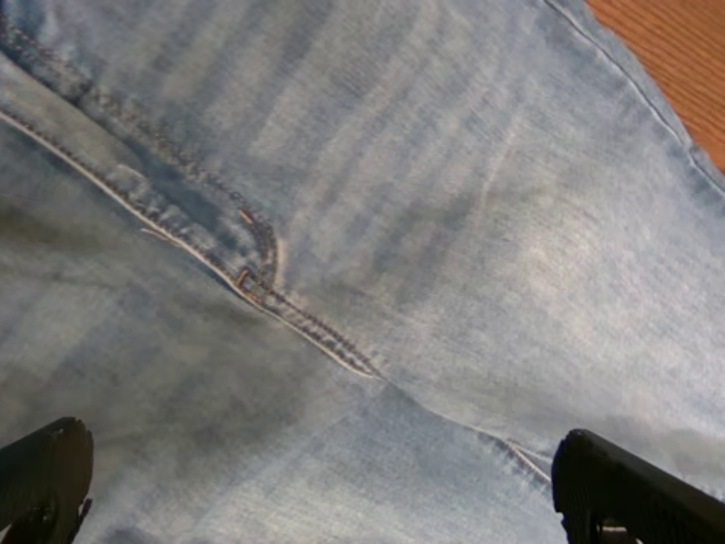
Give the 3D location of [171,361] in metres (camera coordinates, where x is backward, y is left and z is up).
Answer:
(-0.211, 0.085, -0.040)

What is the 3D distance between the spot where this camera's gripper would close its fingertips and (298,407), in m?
0.146

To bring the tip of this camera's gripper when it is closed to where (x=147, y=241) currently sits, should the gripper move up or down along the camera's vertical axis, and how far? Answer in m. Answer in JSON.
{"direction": "up", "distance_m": 0.047}

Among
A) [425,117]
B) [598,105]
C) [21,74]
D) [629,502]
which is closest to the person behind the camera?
[629,502]

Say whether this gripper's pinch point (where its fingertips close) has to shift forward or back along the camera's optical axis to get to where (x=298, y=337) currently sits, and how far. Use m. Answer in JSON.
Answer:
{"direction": "forward", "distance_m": 0.136}

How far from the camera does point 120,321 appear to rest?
20.1cm

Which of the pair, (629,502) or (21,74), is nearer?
(629,502)

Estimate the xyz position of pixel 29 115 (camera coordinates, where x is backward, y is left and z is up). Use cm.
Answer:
(-18.0, 12.9, 6.1)

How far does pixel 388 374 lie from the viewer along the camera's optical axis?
0.251 meters

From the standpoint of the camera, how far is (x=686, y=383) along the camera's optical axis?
332 mm

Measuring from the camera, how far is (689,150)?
30.6 centimetres

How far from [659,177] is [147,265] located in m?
0.288

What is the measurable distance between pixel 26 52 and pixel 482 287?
230 mm

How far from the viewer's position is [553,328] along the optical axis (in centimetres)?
28.6

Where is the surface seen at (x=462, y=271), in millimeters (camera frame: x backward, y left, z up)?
(-259, -51, 0)

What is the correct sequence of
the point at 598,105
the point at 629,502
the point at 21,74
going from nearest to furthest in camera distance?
the point at 629,502, the point at 21,74, the point at 598,105

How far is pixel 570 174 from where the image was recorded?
276mm

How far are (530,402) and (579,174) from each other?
0.428ft

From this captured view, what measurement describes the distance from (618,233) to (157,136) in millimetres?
254

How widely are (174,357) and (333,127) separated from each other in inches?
4.94

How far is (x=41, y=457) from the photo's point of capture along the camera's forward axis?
7.6cm

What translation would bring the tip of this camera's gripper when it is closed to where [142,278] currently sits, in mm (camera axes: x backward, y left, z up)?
(-107, 85, 31)

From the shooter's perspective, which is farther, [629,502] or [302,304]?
[302,304]

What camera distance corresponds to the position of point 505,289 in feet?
0.886

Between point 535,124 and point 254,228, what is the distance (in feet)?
0.517

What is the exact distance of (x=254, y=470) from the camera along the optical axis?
231 mm

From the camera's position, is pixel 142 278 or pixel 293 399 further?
pixel 293 399
